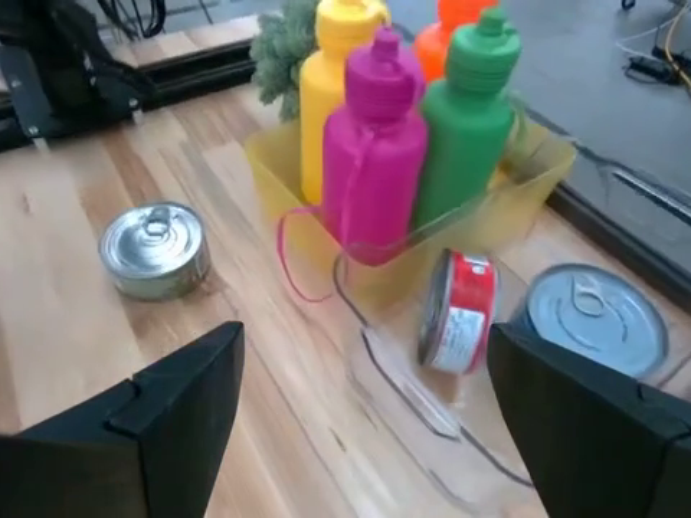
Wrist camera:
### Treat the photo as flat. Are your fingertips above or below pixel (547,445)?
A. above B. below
A

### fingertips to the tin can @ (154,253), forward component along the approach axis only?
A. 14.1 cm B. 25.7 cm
B

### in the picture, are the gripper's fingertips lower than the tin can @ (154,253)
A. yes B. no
A

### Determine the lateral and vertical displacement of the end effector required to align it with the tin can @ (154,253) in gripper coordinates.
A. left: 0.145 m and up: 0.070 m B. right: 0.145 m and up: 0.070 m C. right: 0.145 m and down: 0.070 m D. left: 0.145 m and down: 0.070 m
D

